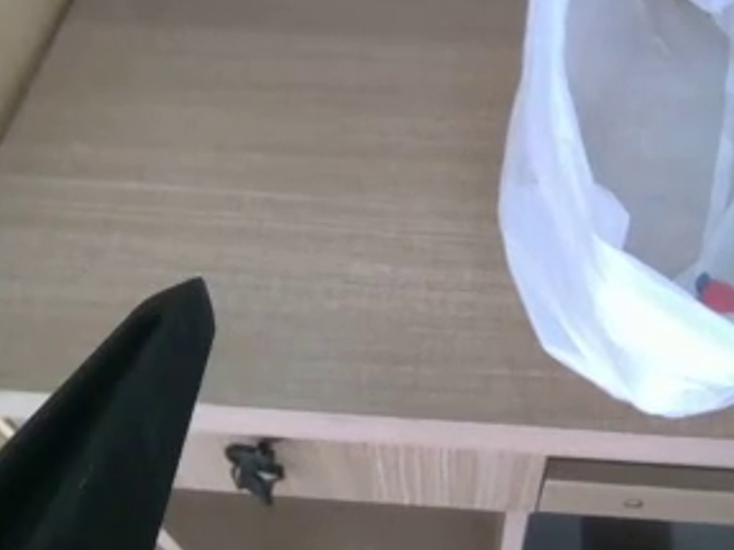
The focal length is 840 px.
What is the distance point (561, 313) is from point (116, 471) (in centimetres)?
28.7

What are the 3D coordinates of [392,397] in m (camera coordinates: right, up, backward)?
(0.012, -0.058, -0.396)

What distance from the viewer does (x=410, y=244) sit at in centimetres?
45.2

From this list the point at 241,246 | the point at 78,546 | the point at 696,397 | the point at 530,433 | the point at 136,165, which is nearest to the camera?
the point at 78,546

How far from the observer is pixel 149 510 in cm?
10.5

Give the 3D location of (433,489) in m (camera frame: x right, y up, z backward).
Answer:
(0.039, -0.128, -0.494)

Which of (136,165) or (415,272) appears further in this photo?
(136,165)

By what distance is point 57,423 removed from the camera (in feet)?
0.318

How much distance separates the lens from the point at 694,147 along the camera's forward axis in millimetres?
480

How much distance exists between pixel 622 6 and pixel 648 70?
47mm

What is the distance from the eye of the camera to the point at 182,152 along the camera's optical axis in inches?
19.79

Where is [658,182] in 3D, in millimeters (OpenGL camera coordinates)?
(164, 51, -468)

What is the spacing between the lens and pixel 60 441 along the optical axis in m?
0.096

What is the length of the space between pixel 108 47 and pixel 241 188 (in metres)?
0.153

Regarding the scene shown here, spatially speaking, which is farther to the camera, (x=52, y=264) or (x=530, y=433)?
(x=52, y=264)

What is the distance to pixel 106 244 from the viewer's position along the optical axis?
0.465 metres

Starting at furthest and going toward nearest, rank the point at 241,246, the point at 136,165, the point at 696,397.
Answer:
the point at 136,165, the point at 241,246, the point at 696,397

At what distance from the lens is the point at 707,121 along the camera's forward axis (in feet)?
1.611

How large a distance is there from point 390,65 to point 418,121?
0.174 feet

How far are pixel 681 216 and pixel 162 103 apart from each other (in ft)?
1.015

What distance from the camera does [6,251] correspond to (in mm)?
466

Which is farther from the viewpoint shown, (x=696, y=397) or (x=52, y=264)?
(x=52, y=264)

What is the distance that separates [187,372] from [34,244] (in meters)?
0.378
